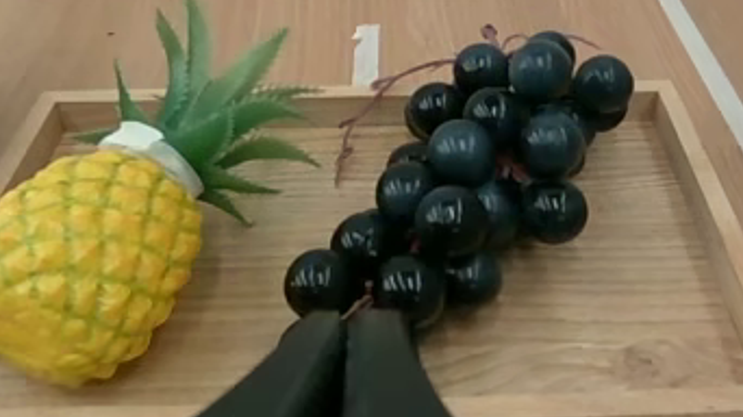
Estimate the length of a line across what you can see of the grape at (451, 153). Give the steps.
Actual size ≈ 2.2 cm
Edges: (426, 153), (496, 153)
Size in the image = 496 − 426 = 70 px
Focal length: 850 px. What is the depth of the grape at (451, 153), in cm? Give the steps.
Distance from the camera = focal length × actual size ÷ size in the image = 850 × 2.2 ÷ 70 = 26.7 cm
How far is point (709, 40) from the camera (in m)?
0.43
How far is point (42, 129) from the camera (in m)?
0.33
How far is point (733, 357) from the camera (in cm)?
25.6
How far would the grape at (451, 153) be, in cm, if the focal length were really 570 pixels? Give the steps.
Distance from the camera = focal length × actual size ÷ size in the image = 570 × 2.2 ÷ 70 = 17.9 cm
